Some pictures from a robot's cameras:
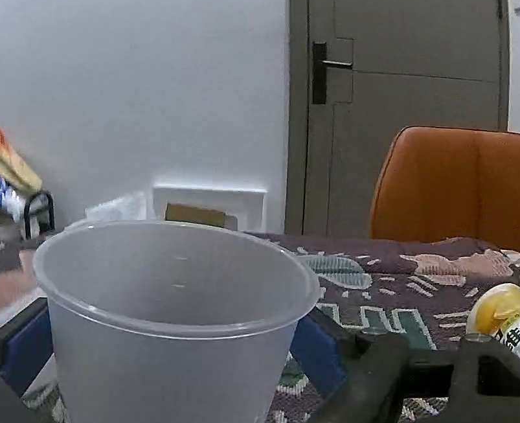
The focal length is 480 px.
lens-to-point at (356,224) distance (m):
1.8
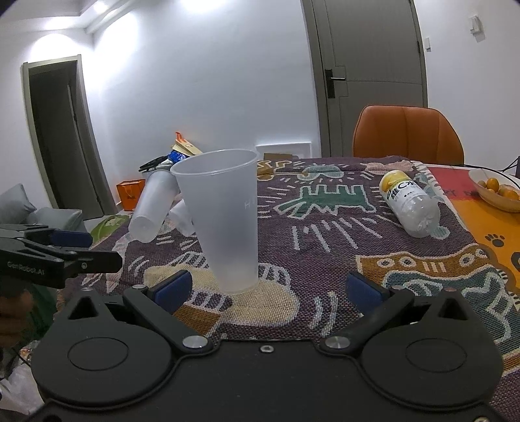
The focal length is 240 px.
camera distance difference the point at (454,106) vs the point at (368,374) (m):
1.0
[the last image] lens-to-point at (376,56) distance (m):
1.4
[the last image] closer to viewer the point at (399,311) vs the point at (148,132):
point at (399,311)
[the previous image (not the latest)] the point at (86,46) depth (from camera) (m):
1.8
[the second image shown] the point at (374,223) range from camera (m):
0.4
